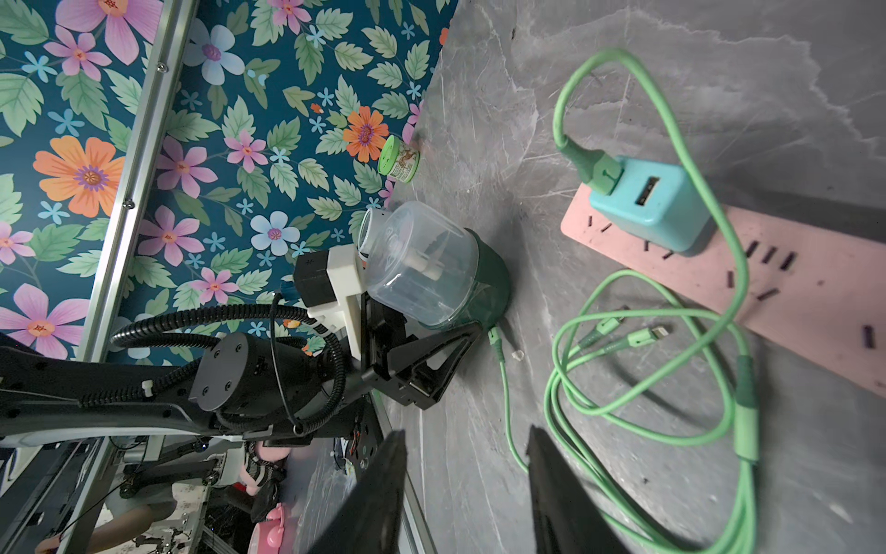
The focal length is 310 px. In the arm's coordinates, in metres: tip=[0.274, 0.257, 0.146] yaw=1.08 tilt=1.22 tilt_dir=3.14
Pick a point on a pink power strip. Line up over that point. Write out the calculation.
Pink power strip: at (817, 297)
Going straight down, the gripper lands at: (660, 453)
Offset right in the picture ≈ 0.083 m
Offset up in the picture ≈ 0.047 m
Picture right, in the arm's axes = (cos(yaw), sin(yaw)) = (cos(1.08), sin(1.08)) = (0.471, 0.882)
Picture up, in the arm's axes = (-sin(yaw), cos(yaw)) = (-0.882, 0.471)
Move = offset right × picture right + offset up × picture up = 0.083 × (0.471, 0.882) + 0.047 × (-0.882, 0.471) = (-0.002, 0.095) m
Target = tip + move = (0.274, 0.257) + (-0.002, 0.095) = (0.272, 0.352) m
Length of the move = √((-0.002)² + 0.095²) = 0.095 m
Lined up to begin with (within 0.02 m)? 0.095 ≥ 0.02, so no
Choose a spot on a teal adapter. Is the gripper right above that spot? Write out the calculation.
Teal adapter: at (653, 204)
Going straight down, the gripper lands at: (660, 453)
Offset right in the picture ≈ 0.055 m (as if seen from straight overhead; perspective puts the point's pixel left of the landing spot)
Offset up in the picture ≈ 0.083 m
Picture right, in the arm's axes = (cos(yaw), sin(yaw)) = (cos(1.08), sin(1.08)) = (0.471, 0.882)
Picture up, in the arm's axes = (-sin(yaw), cos(yaw)) = (-0.882, 0.471)
Move = offset right × picture right + offset up × picture up = 0.055 × (0.471, 0.882) + 0.083 × (-0.882, 0.471) = (-0.047, 0.088) m
Target = tip + move = (0.274, 0.257) + (-0.047, 0.088) = (0.227, 0.345) m
Length of the move = √((-0.047)² + 0.088²) = 0.100 m
Lined up (within 0.02 m)? 0.100 ≥ 0.02, so no
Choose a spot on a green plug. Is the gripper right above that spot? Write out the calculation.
Green plug: at (598, 168)
Going straight down, the gripper lands at: (660, 453)
Offset right in the picture ≈ 0.045 m (as if seen from straight overhead; perspective puts the point's pixel left of the landing spot)
Offset up in the picture ≈ 0.101 m
Picture right, in the arm's axes = (cos(yaw), sin(yaw)) = (cos(1.08), sin(1.08)) = (0.471, 0.882)
Picture up, in the arm's axes = (-sin(yaw), cos(yaw)) = (-0.882, 0.471)
Move = offset right × picture right + offset up × picture up = 0.045 × (0.471, 0.882) + 0.101 × (-0.882, 0.471) = (-0.068, 0.087) m
Target = tip + move = (0.274, 0.257) + (-0.068, 0.087) = (0.206, 0.344) m
Length of the move = √((-0.068)² + 0.087²) = 0.110 m
Lined up (within 0.02 m)? 0.110 ≥ 0.02, so no
